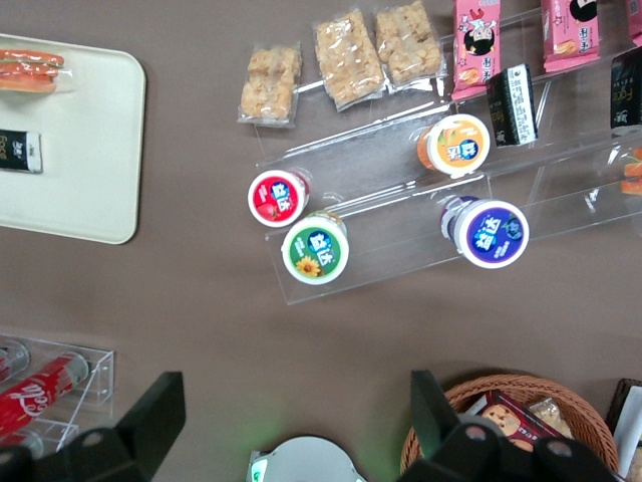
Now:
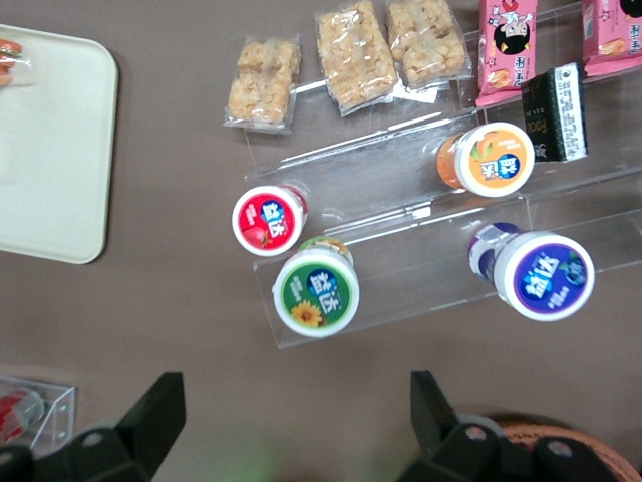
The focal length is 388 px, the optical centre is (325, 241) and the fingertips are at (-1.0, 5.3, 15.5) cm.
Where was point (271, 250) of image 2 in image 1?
[280, 222]
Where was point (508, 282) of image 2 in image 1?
[462, 239]
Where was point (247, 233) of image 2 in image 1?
[260, 208]
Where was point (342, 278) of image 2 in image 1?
[335, 238]
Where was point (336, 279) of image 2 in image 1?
[330, 239]
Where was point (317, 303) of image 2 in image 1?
[316, 258]
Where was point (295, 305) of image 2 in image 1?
[299, 260]
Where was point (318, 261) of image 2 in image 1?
[316, 225]
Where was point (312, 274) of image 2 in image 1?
[311, 235]
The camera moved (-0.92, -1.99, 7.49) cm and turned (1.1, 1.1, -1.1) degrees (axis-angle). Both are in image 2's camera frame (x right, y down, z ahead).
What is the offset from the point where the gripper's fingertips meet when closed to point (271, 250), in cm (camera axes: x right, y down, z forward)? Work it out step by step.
Same point in image 1: (280, 222)
Lens distortion: small
With the camera's turn undone = (280, 222) rotated by (-1.1, -1.1, 1.1) degrees = (273, 228)
Shift in y = 228 − 250 = -22 px
Pixels from centre = 228 − 241 = -13 px
Depth = (focal length × move down − pixels from centre × move ahead) / shift = (388 × (-1.99) − (-13) × 7.49) / (-22) = (-772.12 − (-97.37)) / (-22) = -674.75 / (-22) = 30.7 cm
Right of the camera = (x − centre x) × depth / focal length = (271 − 325) × 30.7 / 388 = -4.3 cm
Down from the camera = (y − centre y) × depth / focal length = (250 − 241) × 30.7 / 388 = 0.7 cm
Offset = (right, down, depth) − fingertips = (-4.3, 0.7, 30.7) − (-1.0, 5.3, 15.5) = (-3.3, -4.6, 15.2) cm
Would the fingertips close on that exact spot? no
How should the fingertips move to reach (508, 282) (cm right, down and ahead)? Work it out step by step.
Same point in image 1: (462, 239)
Lens distortion: small
With the camera's turn undone = (462, 239) rotated by (-1.1, -1.1, 1.1) degrees = (454, 249)
Shift in x = 454 − 508 = -54 px
Pixels from centre = 454 − 325 = 129 px
Depth = (focal length × move right − pixels from centre × move ahead) / shift = (388 × (-0.92) − 129 × 7.49) / (-54) = (-356.96 − 966.21) / (-54) = -1323.17 / (-54) = 24.5 cm
Right of the camera = (x − centre x) × depth / focal length = (508 − 325) × 24.5 / 388 = 11.6 cm
Down from the camera = (y − centre y) × depth / focal length = (282 − 241) × 24.5 / 388 = 2.6 cm
Offset = (right, down, depth) − fingertips = (11.6, 2.6, 24.5) − (-1.0, 5.3, 15.5) = (12.6, -2.7, 9.0) cm
Would the fingertips close on that exact spot? no
